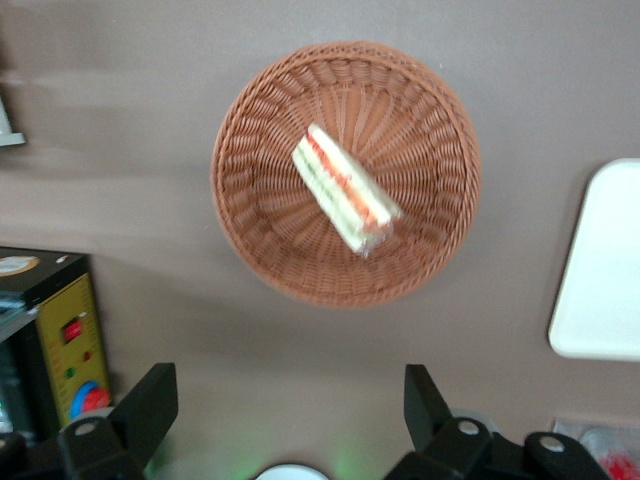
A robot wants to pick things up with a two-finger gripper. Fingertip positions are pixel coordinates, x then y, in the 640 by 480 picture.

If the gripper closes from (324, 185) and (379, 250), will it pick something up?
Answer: Yes

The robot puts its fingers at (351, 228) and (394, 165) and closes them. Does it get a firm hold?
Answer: No

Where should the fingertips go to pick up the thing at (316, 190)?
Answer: [[333, 237], [380, 178]]

